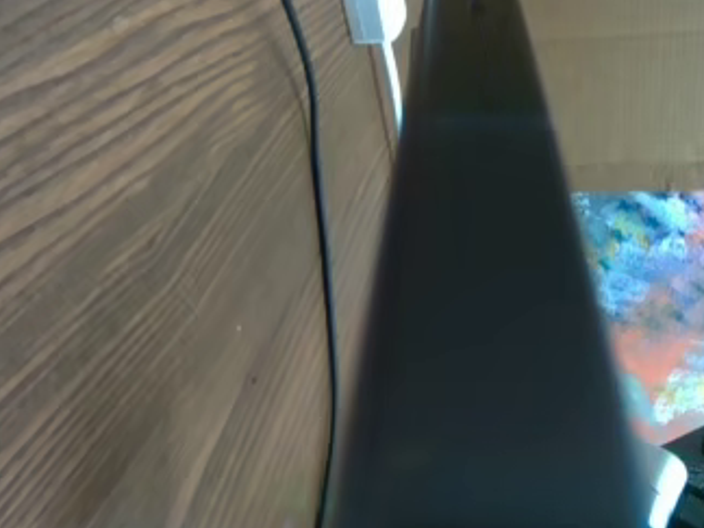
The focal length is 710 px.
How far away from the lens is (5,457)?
21.9 centimetres

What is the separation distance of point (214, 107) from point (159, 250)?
0.072 metres

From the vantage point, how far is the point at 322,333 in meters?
0.420

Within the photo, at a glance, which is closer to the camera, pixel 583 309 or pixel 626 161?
pixel 583 309

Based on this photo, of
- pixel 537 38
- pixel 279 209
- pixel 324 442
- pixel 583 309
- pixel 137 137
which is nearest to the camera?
pixel 583 309

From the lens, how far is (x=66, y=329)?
23.9 cm

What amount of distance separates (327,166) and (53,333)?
0.221 m

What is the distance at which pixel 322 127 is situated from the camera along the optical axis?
0.420m

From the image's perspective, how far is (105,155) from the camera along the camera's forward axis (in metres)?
0.255

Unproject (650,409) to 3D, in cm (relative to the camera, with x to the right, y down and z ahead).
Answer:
(48.4, 23.8, 108.9)

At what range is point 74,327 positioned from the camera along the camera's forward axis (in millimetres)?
243

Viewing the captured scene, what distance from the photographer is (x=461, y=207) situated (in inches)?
2.37

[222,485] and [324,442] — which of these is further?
[324,442]

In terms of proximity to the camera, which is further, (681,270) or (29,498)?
(681,270)

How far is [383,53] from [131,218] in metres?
0.287

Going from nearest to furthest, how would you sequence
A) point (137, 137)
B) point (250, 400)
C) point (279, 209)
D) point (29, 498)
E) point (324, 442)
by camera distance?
1. point (29, 498)
2. point (137, 137)
3. point (250, 400)
4. point (279, 209)
5. point (324, 442)

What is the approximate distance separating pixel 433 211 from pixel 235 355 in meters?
0.284

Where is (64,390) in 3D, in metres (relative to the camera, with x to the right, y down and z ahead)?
(-0.087, 0.039, 0.239)

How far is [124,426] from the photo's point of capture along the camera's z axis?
10.44 inches

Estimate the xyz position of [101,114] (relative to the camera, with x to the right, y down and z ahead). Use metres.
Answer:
(-0.082, -0.051, 0.253)

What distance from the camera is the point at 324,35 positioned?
0.425 meters

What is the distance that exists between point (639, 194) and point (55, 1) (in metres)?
0.808
